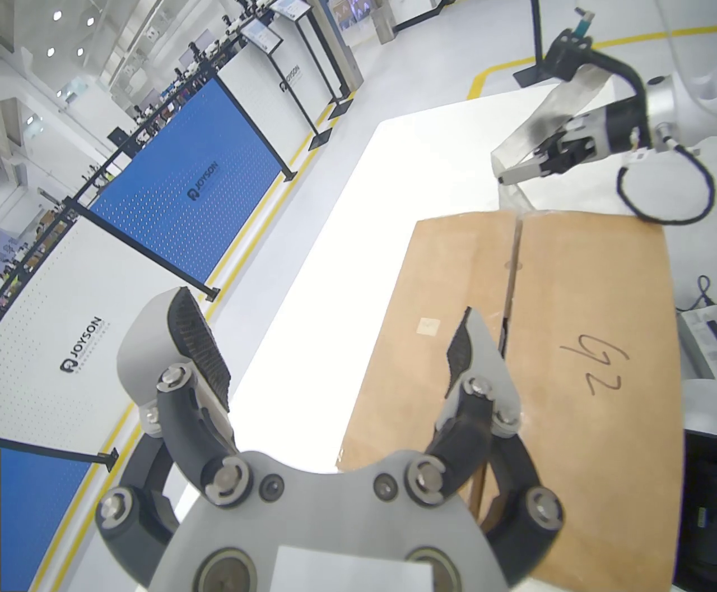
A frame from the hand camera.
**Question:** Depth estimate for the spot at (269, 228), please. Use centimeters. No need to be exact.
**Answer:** 249 cm.

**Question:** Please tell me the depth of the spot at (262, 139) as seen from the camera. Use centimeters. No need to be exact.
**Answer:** It's about 251 cm away.

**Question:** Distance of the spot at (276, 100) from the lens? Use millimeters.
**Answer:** Around 2566 mm.

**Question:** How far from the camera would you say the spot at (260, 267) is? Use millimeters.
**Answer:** Somewhere near 2232 mm.

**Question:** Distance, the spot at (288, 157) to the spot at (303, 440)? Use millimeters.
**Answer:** About 2993 mm apart.

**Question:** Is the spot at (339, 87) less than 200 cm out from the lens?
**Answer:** no

